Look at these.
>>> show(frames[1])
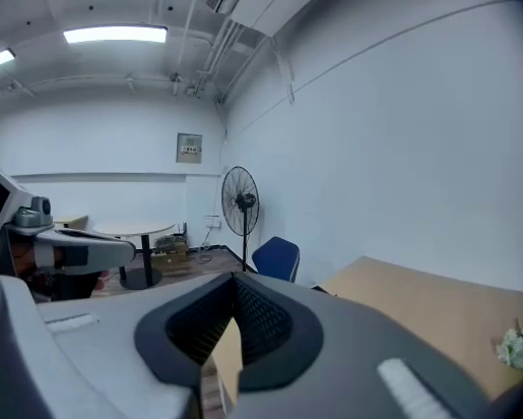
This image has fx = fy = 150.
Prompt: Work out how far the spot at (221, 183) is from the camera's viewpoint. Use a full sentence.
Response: From the viewpoint of this photo, the spot at (221, 183) is 2.79 meters away.

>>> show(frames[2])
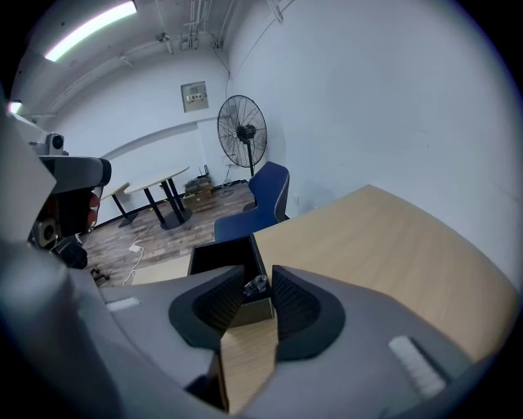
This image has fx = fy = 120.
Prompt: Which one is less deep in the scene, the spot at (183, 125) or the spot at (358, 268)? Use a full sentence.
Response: Between the spot at (183, 125) and the spot at (358, 268), the lens is nearest to the spot at (358, 268).

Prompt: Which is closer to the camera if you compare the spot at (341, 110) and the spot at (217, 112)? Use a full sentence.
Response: Depth-wise, of the spot at (341, 110) and the spot at (217, 112), the nearer is the spot at (341, 110).

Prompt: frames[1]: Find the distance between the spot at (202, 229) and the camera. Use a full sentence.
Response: From the lens, the spot at (202, 229) is about 2.76 meters away.

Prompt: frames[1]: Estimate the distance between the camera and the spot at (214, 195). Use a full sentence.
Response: From the lens, the spot at (214, 195) is about 2.82 meters away.

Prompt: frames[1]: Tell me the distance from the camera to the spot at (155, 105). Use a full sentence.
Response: The range from the camera to the spot at (155, 105) is 1.94 meters.

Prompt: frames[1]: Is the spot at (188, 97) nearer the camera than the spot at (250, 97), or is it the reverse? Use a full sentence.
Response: From the camera's viewpoint, the closer of the spot at (188, 97) and the spot at (250, 97) is the spot at (250, 97).

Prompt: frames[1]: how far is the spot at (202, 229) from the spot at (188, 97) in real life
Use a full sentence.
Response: The spot at (188, 97) and the spot at (202, 229) sit about 2.54 meters from each other.

